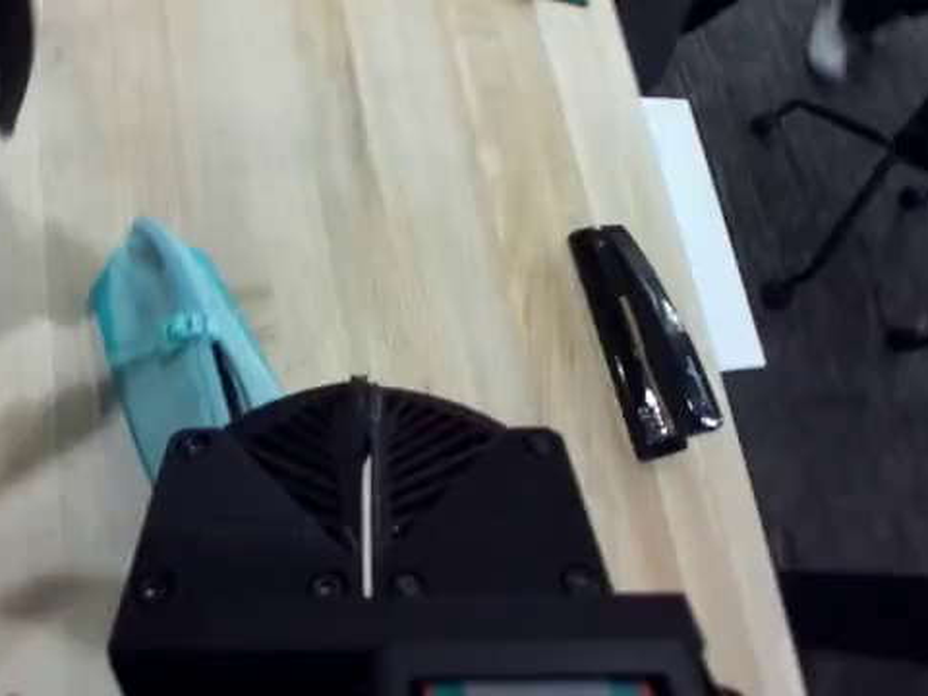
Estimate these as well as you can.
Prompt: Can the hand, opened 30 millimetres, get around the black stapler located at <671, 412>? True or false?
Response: False

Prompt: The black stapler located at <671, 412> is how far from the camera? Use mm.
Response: ~501 millimetres

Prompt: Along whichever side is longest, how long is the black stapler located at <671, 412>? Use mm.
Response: ~173 millimetres

